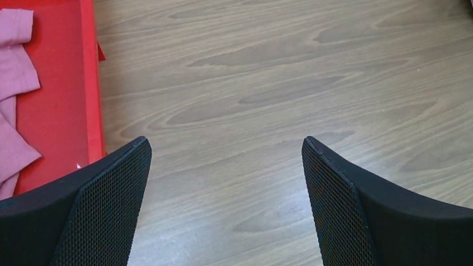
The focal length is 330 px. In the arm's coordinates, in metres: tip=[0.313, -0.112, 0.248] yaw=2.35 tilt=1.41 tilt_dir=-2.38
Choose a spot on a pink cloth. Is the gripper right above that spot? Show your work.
Pink cloth: pixel (2, 70)
Going straight down, the gripper lands at: (218, 230)
Offset right in the image: about -0.275 m
Offset up in the image: about 0.181 m
Image right, in the arm's axes = (cos(yaw), sin(yaw)) = (cos(2.35), sin(2.35)) = (-0.703, 0.711)
Image up, in the arm's axes = (-sin(yaw), cos(yaw)) = (-0.711, -0.703)
Move = offset right * image right + offset up * image up = -0.275 * (-0.703, 0.711) + 0.181 * (-0.711, -0.703) = (0.065, -0.323) m
Target = tip + move = (0.313, -0.112) + (0.065, -0.323) = (0.378, -0.435) m
Distance to move = sqrt(0.065^2 + (-0.323)^2) = 0.329 m
Lined up (within 0.02 m)? 0.329 >= 0.02, so no
